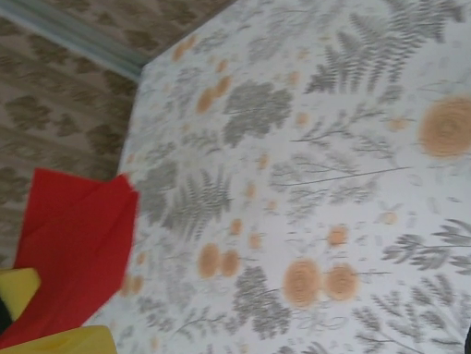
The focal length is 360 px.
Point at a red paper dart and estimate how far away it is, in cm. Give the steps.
Position in the image: (78, 229)
Edge pixels: (18, 253), (123, 279)
Apparent size = √((123 - 18)² + (279 - 253)²) = 108 px
Actual size ≈ 8.5 cm
Depth = focal length · actual size / apparent size = 360 · 8.5 / 108 = 28.3 cm
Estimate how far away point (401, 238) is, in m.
0.262
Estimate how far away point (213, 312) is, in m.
0.390
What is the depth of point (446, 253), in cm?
23.8
